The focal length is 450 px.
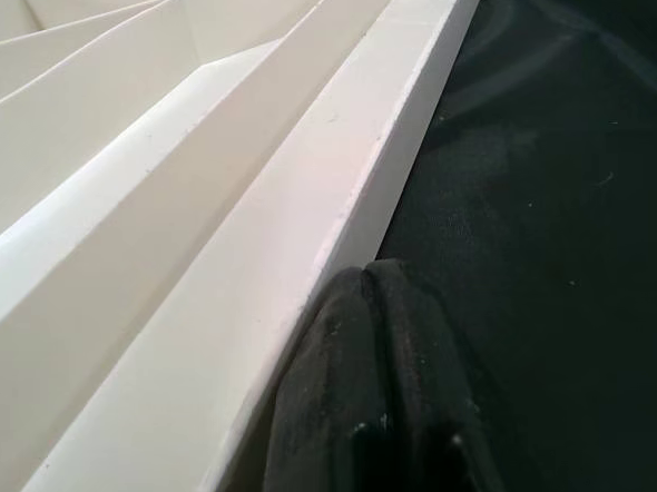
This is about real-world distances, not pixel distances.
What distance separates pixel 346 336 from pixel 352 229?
0.043 m

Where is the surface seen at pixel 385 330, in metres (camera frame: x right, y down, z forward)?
(0.008, 0.013, 0.068)

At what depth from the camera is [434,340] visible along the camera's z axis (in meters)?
0.064

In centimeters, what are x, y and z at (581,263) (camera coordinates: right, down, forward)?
(7.3, 0.5, 12.9)

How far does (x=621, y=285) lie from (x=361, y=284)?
8.6 cm

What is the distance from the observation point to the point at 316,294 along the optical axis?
8.4 cm

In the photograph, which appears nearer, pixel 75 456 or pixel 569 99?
pixel 75 456

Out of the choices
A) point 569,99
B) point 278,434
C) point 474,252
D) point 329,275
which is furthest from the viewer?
point 569,99

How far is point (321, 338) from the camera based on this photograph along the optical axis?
70 millimetres

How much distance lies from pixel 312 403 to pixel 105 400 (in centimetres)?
5.8

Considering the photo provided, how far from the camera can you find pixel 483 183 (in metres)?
0.152

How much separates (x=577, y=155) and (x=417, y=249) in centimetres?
8.0

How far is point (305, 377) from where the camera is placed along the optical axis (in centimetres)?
6.5

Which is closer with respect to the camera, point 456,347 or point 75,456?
point 456,347

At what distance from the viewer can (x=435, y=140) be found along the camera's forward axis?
0.175 m

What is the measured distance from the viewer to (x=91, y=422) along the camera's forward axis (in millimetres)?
93

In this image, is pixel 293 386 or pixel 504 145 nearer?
pixel 293 386

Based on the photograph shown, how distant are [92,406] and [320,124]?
0.394 feet

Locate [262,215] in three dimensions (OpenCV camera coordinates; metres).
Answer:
(-0.020, -0.009, 0.134)

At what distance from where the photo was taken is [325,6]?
206mm

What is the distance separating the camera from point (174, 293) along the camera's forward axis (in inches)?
4.54

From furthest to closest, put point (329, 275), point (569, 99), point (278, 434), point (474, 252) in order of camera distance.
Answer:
1. point (569, 99)
2. point (474, 252)
3. point (329, 275)
4. point (278, 434)

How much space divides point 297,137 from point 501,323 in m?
0.094
